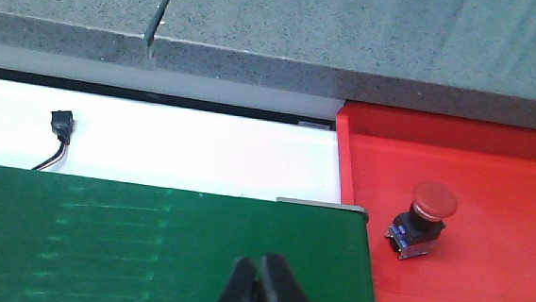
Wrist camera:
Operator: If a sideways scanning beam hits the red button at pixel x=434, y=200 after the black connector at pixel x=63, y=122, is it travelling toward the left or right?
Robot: Right
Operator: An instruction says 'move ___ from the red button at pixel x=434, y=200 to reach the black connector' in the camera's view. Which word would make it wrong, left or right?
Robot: Right
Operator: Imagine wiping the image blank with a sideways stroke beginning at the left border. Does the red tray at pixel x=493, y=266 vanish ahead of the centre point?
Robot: No
